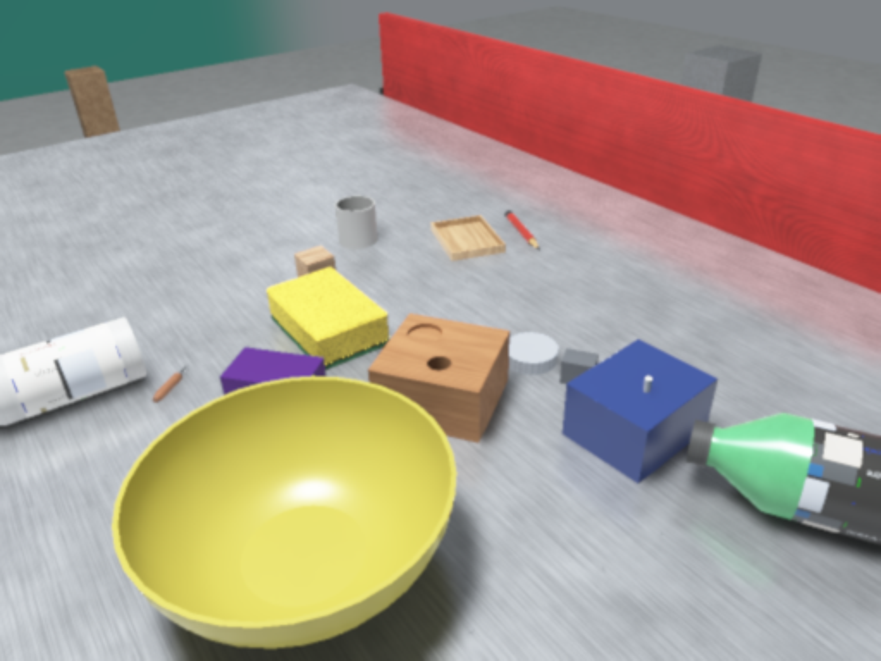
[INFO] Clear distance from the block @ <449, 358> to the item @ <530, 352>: 12 millimetres
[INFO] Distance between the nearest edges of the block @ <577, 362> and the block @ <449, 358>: 42 millimetres
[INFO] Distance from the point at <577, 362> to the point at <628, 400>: 88 millimetres
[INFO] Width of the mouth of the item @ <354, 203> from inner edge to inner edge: 42 millimetres
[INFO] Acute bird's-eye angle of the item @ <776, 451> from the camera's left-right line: 25°
